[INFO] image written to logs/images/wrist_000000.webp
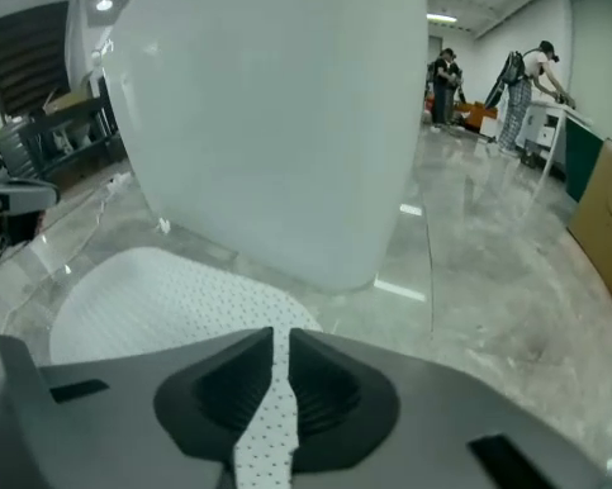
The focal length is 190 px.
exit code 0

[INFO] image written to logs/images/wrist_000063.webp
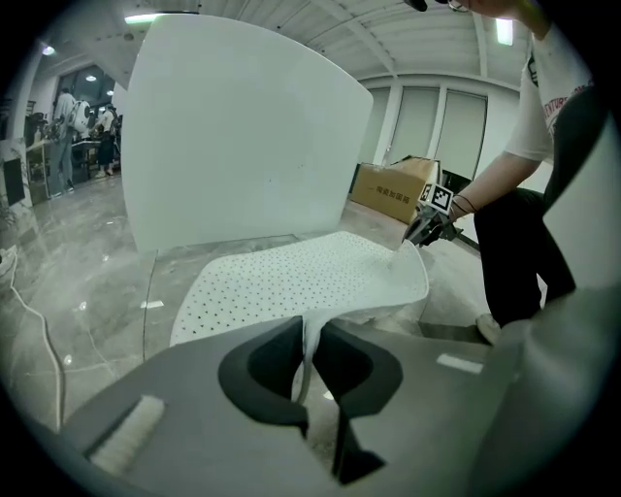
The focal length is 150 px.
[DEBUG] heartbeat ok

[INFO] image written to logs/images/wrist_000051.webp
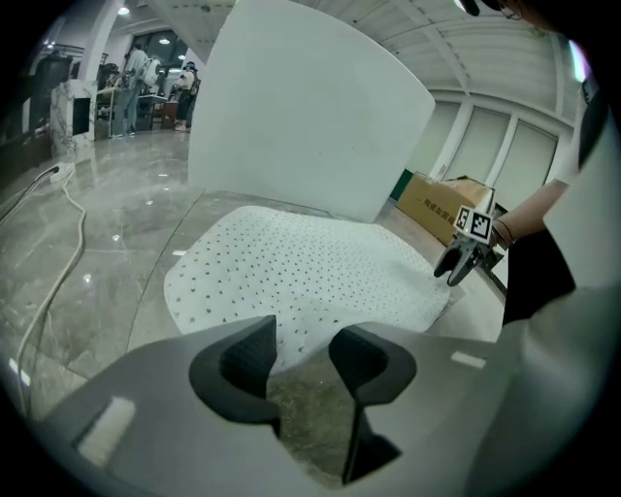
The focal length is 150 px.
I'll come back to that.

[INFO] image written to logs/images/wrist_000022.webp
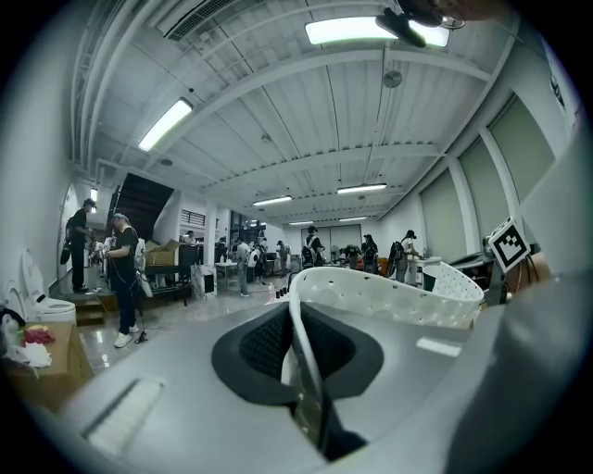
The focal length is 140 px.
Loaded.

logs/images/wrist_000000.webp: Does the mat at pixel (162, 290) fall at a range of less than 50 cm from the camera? yes
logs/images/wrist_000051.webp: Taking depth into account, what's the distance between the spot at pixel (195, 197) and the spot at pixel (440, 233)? 169.7 cm
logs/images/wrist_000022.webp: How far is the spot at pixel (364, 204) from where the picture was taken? 505.5 cm
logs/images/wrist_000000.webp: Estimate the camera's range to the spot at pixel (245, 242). 37.2 cm
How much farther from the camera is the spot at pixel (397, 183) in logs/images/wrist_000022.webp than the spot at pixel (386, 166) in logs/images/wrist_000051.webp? 299.8 cm
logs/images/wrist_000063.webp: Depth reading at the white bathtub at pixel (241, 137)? 27.6 cm
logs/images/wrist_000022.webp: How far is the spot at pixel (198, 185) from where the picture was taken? 324.1 cm
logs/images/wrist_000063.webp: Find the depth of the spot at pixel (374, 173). 138.5 cm
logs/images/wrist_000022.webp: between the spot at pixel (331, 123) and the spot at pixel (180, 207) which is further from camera the spot at pixel (180, 207)
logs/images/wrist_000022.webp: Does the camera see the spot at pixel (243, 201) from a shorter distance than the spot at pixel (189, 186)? no
